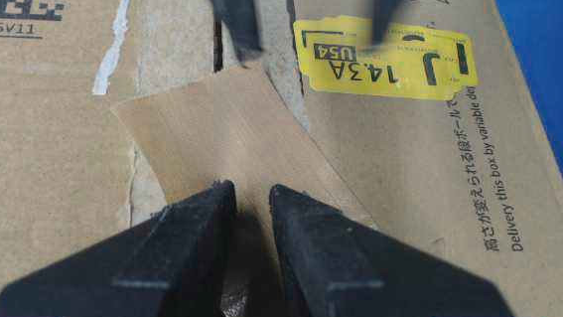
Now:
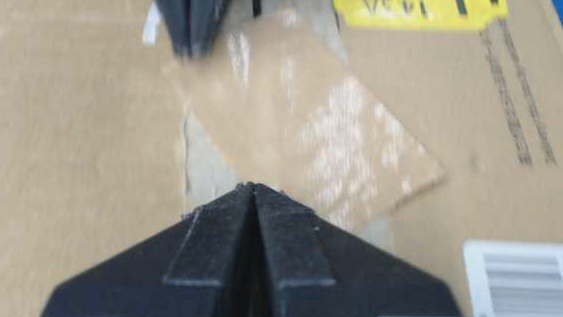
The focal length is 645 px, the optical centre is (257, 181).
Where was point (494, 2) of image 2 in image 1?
[464, 71]
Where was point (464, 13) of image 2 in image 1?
[432, 82]
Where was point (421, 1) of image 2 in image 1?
[389, 67]
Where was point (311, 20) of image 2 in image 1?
[274, 80]
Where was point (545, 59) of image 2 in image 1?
[515, 135]
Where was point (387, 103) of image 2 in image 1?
[349, 177]
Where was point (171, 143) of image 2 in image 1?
[114, 213]
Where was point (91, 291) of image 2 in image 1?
on the gripper
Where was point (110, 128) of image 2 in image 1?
[49, 193]
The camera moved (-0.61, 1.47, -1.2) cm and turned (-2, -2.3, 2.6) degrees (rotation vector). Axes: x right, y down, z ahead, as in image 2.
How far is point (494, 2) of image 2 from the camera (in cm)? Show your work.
Match in image 1: (464, 71)
Lens distortion: small
Corrected for the turn = (464, 71) rotated by (2, 2.3, -2.6) degrees = (489, 36)
Parallax in y = 36 − 2 = 34 px
Pixels from centre = 36 − 181 = -145 px
Depth = (focal length × move down − pixels from centre × move ahead) / parallax = (645 × 1.47 − (-145) × (-1.2)) / 34 = (948.15 − 174) / 34 = 774.15 / 34 = 22.8 cm
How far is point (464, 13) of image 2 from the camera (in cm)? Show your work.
Match in image 1: (432, 82)
Lens distortion: small
Corrected for the turn = (432, 82) rotated by (2, 2.3, -2.6) degrees = (456, 49)
Parallax in y = 49 − 13 = 36 px
Pixels from centre = 49 − 181 = -132 px
Depth = (focal length × move down − pixels from centre × move ahead) / parallax = (645 × 1.47 − (-132) × (-1.2)) / 36 = (948.15 − 158.4) / 36 = 789.75 / 36 = 21.9 cm
